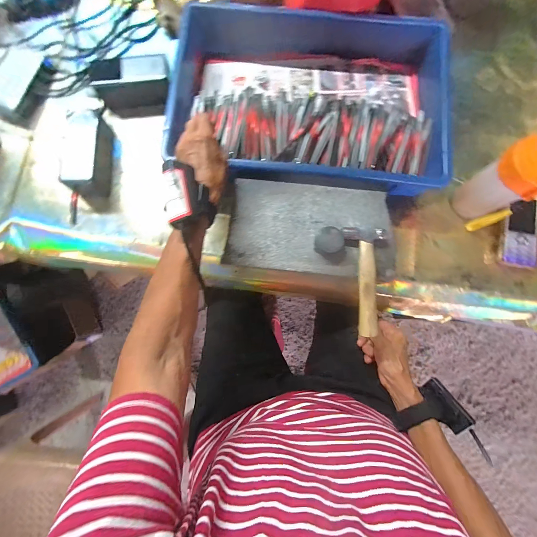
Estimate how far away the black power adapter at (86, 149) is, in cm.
43.7
